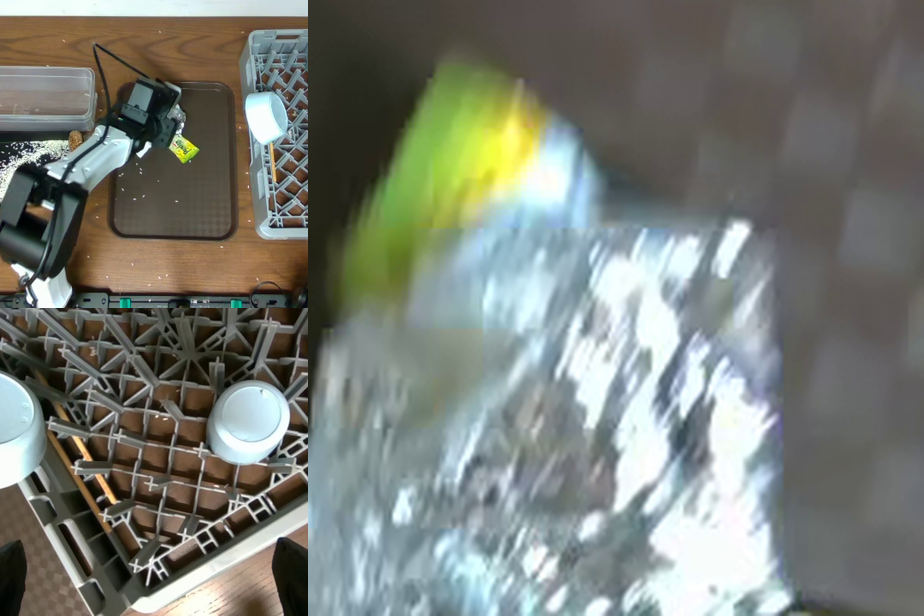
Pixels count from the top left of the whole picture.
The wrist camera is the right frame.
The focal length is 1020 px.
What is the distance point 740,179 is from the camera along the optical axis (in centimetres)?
16.4

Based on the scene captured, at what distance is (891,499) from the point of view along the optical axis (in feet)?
0.511

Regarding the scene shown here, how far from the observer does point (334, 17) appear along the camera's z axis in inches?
6.24

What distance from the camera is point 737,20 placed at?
6.72 inches

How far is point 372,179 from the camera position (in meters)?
0.153

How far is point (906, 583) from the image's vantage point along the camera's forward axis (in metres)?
0.153

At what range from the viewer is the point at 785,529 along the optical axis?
152 mm

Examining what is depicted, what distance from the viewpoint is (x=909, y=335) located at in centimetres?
16.3
